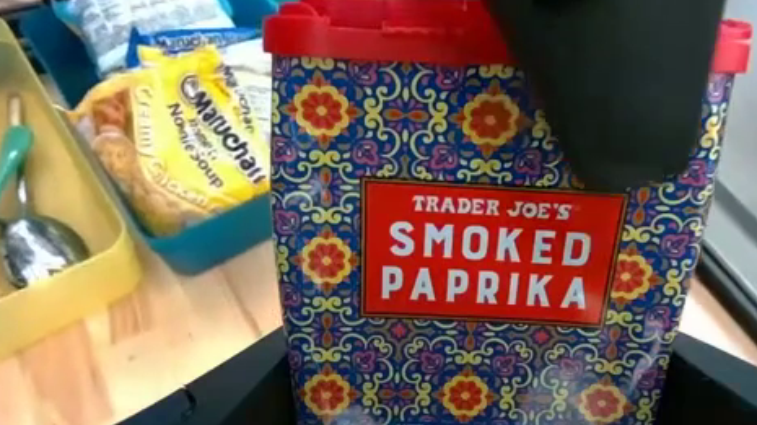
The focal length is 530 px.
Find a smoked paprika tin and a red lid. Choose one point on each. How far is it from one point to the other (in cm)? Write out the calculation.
Smoked paprika tin: at (484, 282), depth ≈ 7.4 cm
Red lid: at (433, 30), depth ≈ 6.4 cm
Gap across the image ≈ 3.2 cm
Depth gap = 7.4 − 6.4 = 1.0 cm
Distance = √(gap across the image² + depth gap²) = √(3.2² + 1.0²) = 3.4 cm
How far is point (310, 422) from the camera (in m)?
0.084
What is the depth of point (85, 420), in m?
0.336
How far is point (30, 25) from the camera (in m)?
0.420
